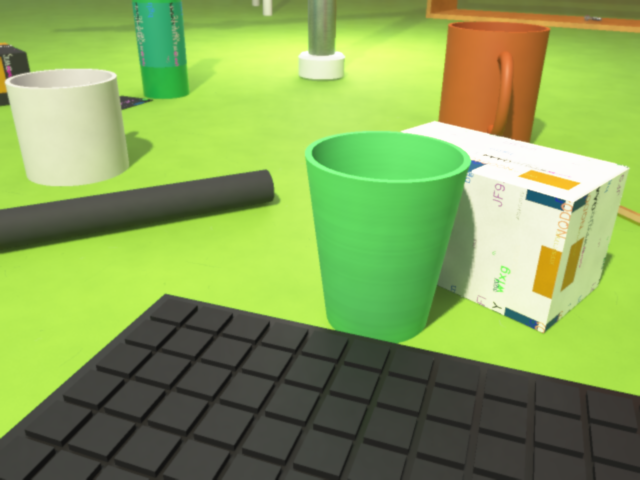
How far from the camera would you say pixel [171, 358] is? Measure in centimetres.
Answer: 23.8
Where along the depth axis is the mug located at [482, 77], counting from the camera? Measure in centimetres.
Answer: 50.4
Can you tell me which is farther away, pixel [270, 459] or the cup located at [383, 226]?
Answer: cup located at [383, 226]
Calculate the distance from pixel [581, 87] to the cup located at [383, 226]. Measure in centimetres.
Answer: 72.9
